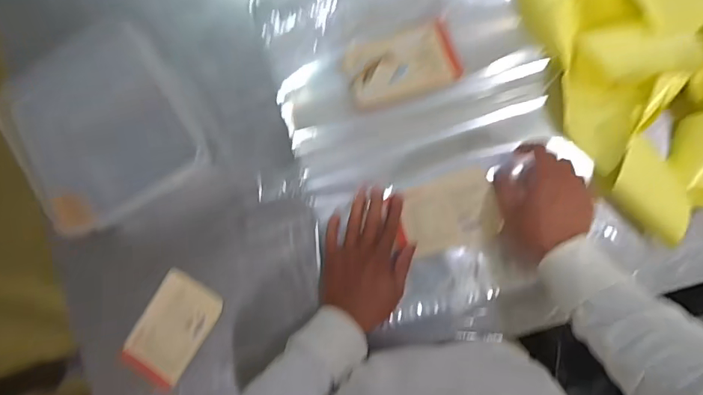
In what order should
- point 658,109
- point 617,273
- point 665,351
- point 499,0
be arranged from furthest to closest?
point 499,0, point 658,109, point 617,273, point 665,351

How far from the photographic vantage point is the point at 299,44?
1.963ft

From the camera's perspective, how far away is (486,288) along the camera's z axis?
561 millimetres

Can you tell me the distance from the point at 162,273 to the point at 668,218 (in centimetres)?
62.1

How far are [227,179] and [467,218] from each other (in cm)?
31.4

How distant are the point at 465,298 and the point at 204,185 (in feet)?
1.206

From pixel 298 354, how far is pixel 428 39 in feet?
1.319

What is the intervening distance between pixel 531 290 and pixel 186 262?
1.430 ft

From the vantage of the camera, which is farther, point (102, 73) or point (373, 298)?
point (102, 73)

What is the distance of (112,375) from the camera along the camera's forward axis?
584mm

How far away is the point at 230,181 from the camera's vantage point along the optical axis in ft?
1.989

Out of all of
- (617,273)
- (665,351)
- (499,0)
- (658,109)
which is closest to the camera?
(665,351)

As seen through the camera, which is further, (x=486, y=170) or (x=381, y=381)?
(x=486, y=170)

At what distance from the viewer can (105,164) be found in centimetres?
62.3

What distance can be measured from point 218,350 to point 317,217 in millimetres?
213

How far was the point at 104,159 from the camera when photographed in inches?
24.42

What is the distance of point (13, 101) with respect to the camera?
530 mm

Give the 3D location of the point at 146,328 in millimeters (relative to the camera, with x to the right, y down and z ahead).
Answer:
(-269, 172, 587)

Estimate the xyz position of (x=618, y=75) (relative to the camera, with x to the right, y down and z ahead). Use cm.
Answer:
(30.4, -13.9, 53.8)

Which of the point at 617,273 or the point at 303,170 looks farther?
the point at 303,170

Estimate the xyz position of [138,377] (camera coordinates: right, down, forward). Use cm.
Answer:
(-27.8, 23.6, 58.5)

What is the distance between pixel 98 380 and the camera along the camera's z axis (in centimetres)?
58.0

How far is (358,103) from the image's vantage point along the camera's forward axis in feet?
1.840
